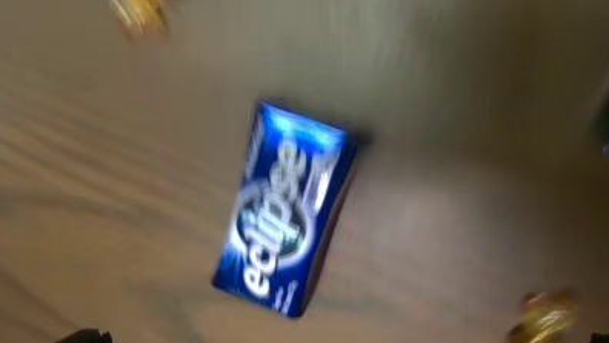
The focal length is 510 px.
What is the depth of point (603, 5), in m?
0.17
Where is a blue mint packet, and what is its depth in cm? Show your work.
Location: (300, 151)
Endpoints: (237, 197), (331, 227)
Apparent span = √((331 - 237)² + (227 - 197)²) = 99 px
Physical span ≈ 3.6 cm
Distance = focal length × physical span / apparent span = 510 × 3.6 / 99 = 18.5 cm
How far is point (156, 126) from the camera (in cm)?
20.7
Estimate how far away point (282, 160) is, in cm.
17.6
